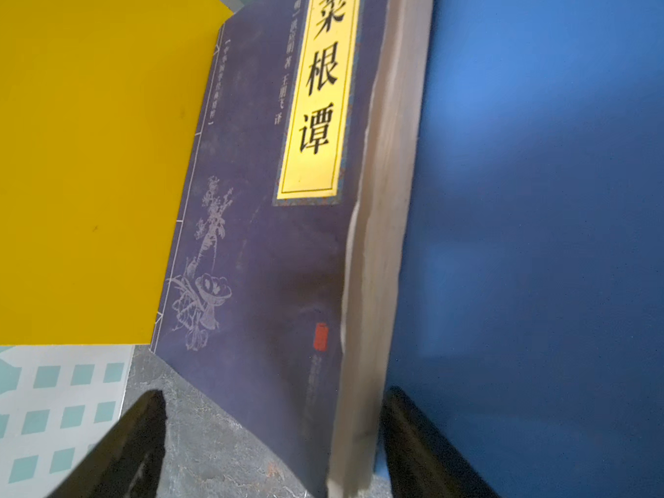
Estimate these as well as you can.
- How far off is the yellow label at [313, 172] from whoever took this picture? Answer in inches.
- Depth: 4.7 inches.
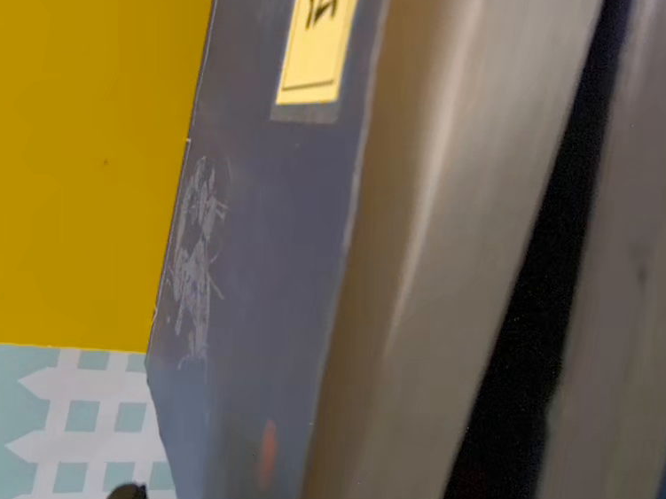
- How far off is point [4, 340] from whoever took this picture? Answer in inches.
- Depth: 6.4 inches.
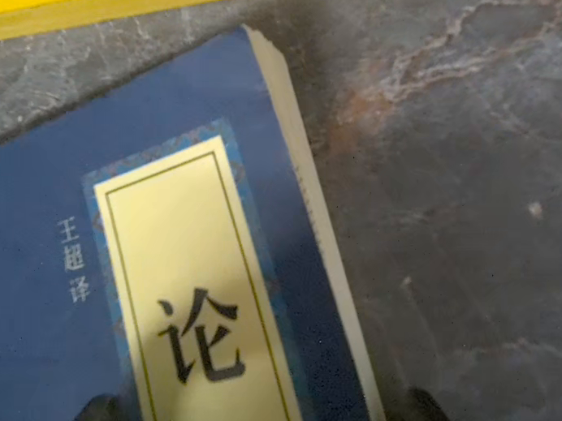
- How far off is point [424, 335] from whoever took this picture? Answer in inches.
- Depth: 4.0 inches.
